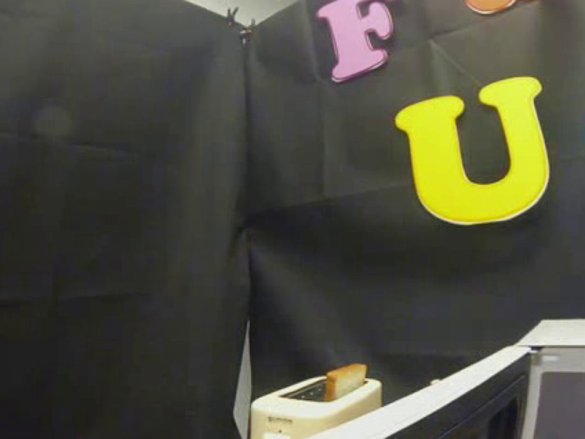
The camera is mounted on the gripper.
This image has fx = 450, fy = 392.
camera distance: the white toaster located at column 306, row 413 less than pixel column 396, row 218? Yes.
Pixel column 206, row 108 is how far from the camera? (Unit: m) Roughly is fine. 1.16 m.
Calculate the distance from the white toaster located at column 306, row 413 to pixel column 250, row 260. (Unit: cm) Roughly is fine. 67 cm.
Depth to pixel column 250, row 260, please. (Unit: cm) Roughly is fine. 112 cm.
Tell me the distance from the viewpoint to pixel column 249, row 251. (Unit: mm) 1129 mm.
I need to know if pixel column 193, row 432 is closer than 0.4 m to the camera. No.
